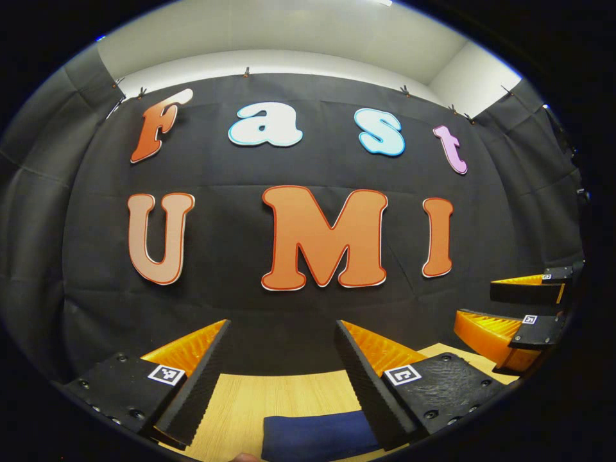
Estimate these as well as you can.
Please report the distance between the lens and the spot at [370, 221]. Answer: 54.5 cm.
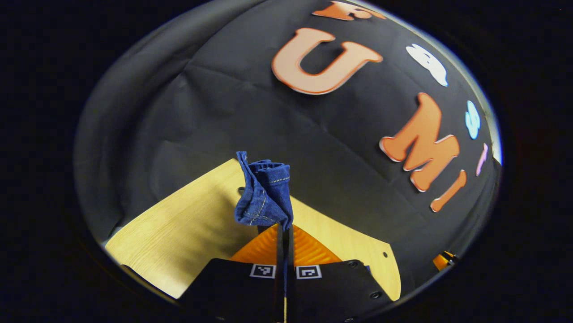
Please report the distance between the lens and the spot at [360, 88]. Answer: 32.6 cm.
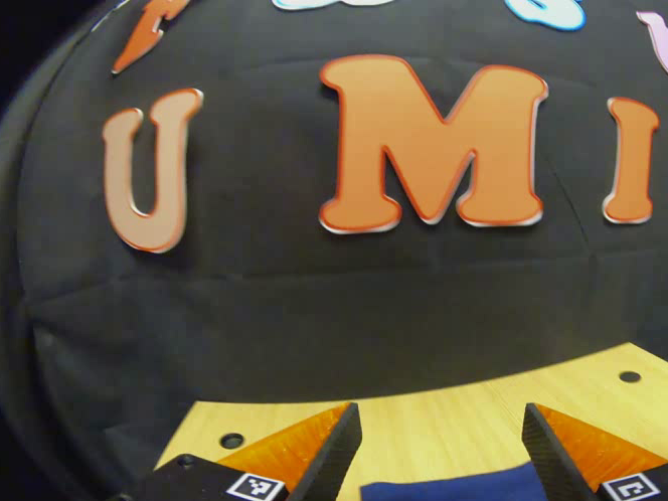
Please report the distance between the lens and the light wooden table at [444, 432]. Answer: 41.7 cm.
